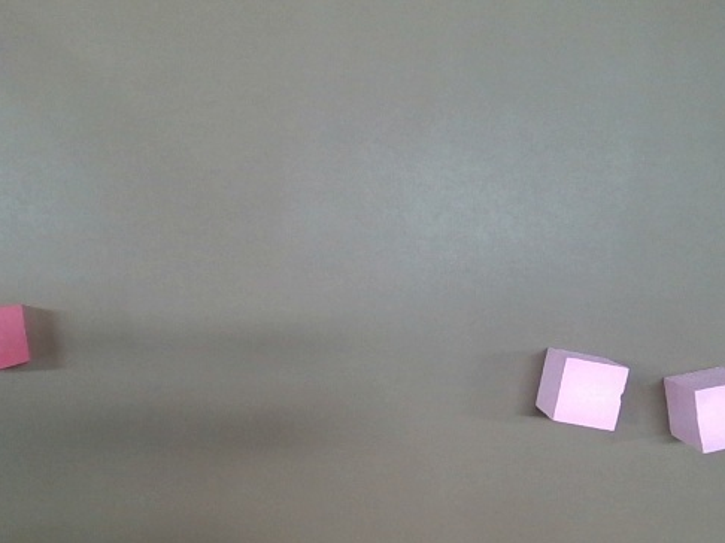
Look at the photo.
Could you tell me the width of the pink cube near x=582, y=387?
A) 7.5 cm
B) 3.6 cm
A) 7.5 cm
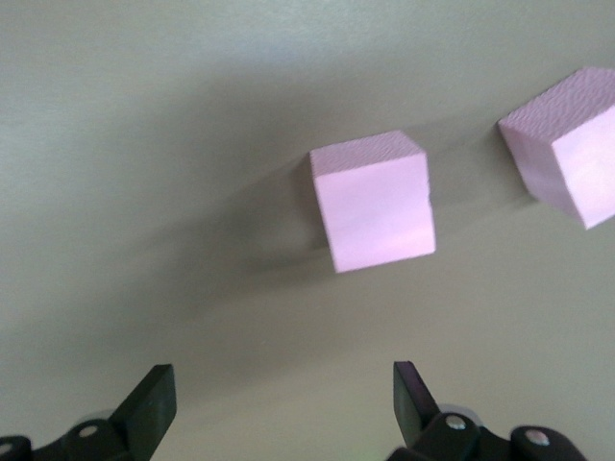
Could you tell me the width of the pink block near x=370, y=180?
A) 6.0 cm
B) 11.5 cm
A) 6.0 cm
